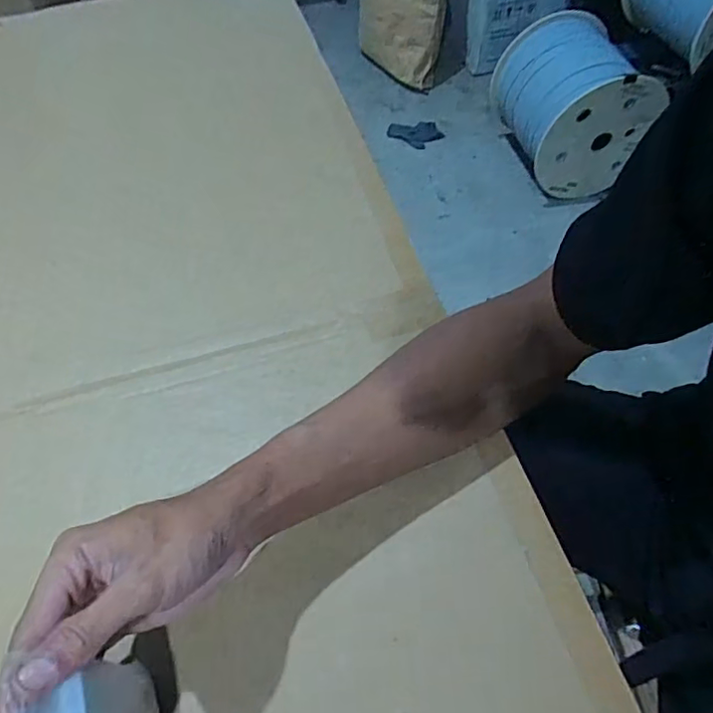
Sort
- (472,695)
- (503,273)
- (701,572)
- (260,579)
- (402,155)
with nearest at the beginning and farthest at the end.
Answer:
(472,695) < (260,579) < (701,572) < (503,273) < (402,155)

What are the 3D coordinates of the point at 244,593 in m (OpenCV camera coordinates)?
(-0.072, 0.151, 0.380)

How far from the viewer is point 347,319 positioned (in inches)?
19.92

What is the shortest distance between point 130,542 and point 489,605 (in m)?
0.221

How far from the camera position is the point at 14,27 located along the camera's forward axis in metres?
0.778

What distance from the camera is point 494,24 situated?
1.843m

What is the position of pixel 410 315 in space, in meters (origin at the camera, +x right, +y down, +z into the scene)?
(0.046, -0.035, 0.505)

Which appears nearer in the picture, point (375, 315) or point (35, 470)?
point (35, 470)

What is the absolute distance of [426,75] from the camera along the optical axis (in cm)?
190.4

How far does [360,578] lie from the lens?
1.267 feet

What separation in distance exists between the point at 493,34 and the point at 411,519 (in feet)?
6.156

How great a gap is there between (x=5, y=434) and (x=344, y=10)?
198.6 cm

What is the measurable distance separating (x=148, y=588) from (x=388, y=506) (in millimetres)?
179

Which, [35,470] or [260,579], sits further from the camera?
[35,470]

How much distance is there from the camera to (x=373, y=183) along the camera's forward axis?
59.3 centimetres

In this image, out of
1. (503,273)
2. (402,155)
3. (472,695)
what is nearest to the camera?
(472,695)

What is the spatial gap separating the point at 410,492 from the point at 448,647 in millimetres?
101

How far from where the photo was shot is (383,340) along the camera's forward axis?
49.2 centimetres

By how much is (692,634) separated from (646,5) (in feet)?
5.280

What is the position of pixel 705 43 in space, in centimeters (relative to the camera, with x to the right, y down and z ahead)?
(76.4, -68.5, 129.1)

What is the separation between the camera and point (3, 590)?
1.275 feet

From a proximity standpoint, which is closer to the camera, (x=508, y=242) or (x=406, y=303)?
(x=406, y=303)

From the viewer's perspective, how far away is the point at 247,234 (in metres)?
0.558
